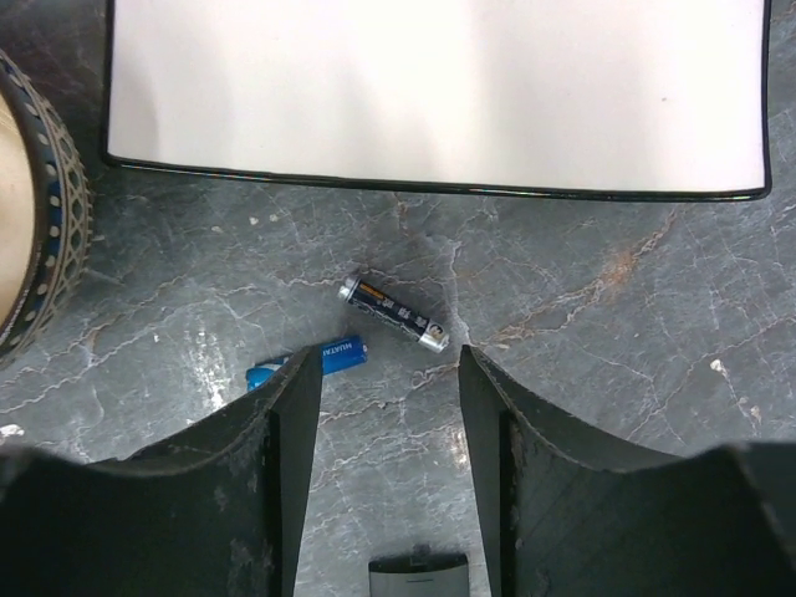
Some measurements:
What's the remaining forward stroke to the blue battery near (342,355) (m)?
0.013m
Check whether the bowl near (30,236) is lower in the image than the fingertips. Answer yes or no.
no
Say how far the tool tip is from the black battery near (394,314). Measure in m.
0.024m
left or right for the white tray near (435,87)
right
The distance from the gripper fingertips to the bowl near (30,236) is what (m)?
0.097m
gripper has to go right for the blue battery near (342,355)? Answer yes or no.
no
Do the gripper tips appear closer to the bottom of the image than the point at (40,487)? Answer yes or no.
no
